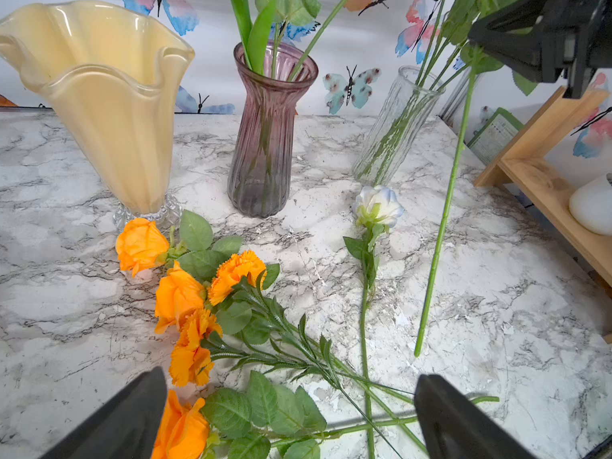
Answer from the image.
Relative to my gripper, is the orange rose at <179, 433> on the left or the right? left
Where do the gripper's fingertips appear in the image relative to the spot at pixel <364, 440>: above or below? above
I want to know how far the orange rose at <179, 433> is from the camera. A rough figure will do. 23 centimetres
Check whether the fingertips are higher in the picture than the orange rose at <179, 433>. yes
